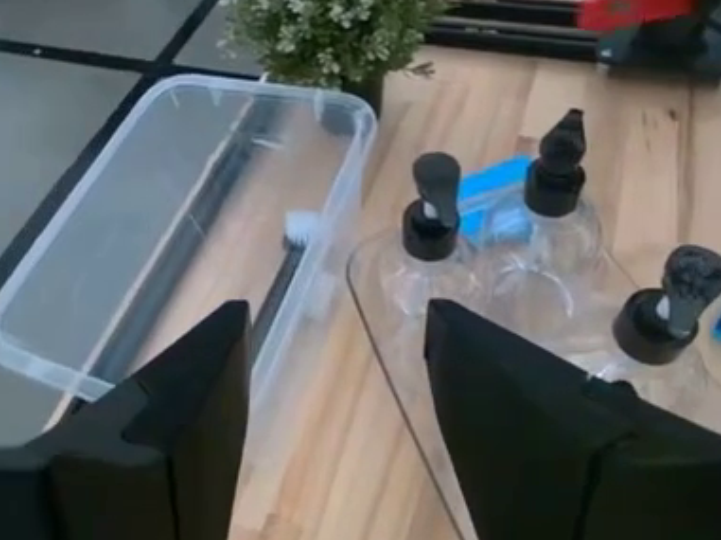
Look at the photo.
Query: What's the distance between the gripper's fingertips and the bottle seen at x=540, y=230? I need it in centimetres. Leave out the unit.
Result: 27.7
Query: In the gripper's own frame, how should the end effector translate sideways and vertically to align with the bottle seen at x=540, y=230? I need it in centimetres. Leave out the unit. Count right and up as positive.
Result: [13.4, -6.7]
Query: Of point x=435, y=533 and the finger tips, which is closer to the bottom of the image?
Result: point x=435, y=533
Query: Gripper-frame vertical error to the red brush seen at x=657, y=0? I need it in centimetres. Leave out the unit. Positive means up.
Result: 5.8
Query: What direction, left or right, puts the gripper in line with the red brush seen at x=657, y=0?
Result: right
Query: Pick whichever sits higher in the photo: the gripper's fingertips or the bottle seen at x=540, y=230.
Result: the bottle seen at x=540, y=230
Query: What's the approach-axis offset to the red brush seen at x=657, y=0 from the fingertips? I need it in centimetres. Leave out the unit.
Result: 23.4
